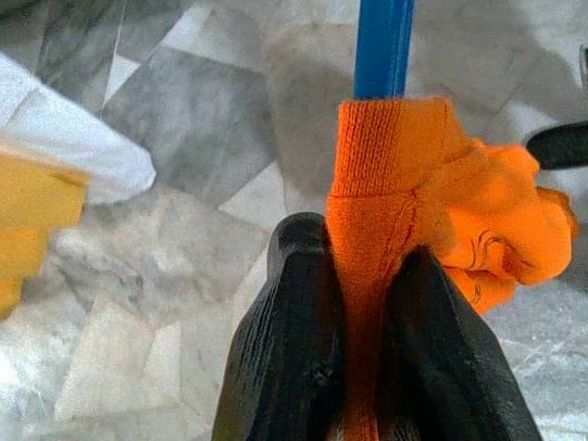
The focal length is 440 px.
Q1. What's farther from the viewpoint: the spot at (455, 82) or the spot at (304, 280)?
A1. The spot at (455, 82).

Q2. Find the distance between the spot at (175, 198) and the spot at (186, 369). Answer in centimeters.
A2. Around 36.5 cm.

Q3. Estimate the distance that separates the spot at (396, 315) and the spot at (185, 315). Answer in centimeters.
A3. Around 91.9 cm.

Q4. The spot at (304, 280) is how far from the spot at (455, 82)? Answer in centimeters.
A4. Around 77.7 cm.

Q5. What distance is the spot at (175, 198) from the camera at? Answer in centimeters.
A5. Around 97.8 cm.

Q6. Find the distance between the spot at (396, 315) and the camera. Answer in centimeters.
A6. Around 6.5 cm.

